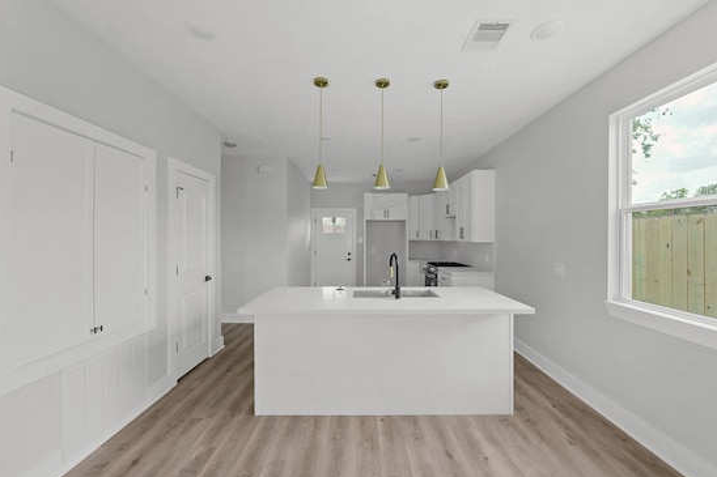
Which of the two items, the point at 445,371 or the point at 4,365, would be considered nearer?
the point at 4,365

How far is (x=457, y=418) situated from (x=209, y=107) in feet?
11.7

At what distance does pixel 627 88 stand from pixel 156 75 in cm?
353

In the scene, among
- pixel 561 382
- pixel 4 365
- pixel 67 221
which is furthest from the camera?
pixel 561 382

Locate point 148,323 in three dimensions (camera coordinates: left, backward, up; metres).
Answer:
(1.66, -2.97, -0.67)

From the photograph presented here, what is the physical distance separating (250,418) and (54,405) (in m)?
1.22

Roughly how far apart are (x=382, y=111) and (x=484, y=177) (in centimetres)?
223

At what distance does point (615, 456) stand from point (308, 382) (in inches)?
82.1

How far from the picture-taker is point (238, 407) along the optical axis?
303 centimetres

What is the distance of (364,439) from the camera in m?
2.52

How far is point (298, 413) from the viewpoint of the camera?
288cm

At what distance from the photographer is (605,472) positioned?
215 cm

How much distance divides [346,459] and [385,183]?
85.2 inches

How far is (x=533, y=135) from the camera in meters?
4.10

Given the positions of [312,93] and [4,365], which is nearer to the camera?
[4,365]

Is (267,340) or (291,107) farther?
(291,107)

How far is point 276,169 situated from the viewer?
578 centimetres

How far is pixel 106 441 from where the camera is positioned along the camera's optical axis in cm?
252

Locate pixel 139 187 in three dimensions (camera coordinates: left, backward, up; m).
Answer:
(1.66, -2.84, 0.39)

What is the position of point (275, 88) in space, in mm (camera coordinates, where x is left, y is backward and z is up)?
(706, -3185, 1286)

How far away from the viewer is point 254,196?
5.77 meters

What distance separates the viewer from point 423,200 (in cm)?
786

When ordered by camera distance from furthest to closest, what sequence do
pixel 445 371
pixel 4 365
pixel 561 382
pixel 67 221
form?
pixel 561 382, pixel 445 371, pixel 67 221, pixel 4 365
